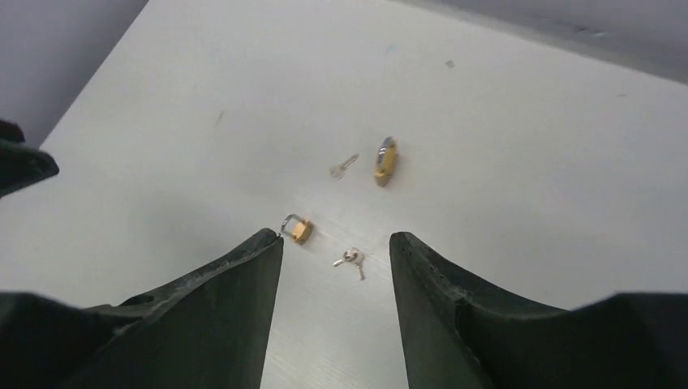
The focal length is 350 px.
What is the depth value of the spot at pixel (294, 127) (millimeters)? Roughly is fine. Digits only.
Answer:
478
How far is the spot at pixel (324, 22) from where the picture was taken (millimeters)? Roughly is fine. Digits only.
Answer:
520
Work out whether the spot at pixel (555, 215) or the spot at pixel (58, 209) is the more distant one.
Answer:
spot at pixel (58, 209)
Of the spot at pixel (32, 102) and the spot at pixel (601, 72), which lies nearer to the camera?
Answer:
spot at pixel (601, 72)
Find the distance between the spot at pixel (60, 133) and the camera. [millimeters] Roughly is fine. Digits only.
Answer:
556
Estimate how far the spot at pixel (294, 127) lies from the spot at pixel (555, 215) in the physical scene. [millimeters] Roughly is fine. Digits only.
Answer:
334
